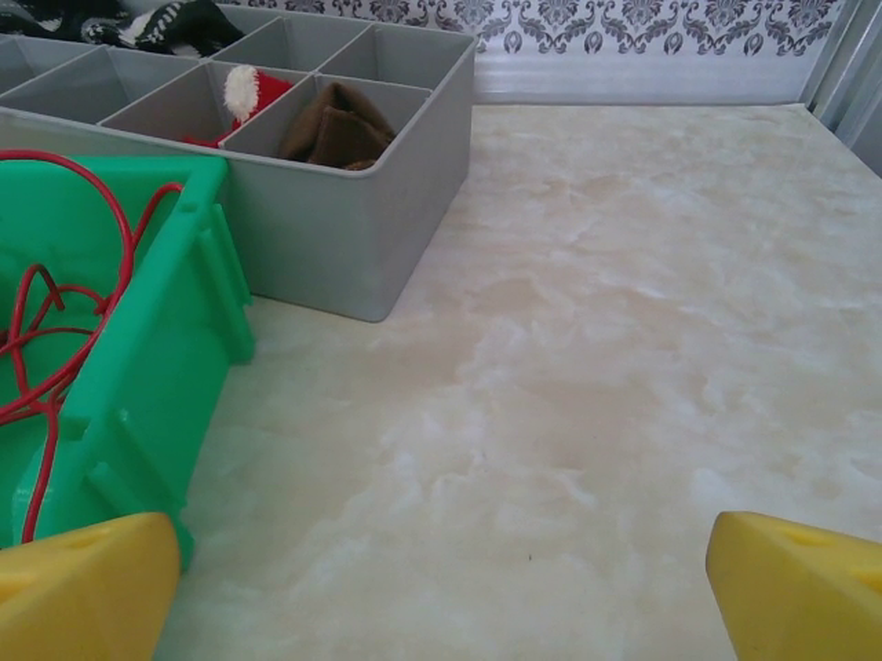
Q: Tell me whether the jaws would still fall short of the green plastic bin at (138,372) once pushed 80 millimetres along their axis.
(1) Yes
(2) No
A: 2
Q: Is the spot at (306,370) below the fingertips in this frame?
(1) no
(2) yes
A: 1
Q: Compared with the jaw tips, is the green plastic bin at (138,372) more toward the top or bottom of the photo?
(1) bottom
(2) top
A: 2
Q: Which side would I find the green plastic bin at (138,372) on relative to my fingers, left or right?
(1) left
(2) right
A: 1
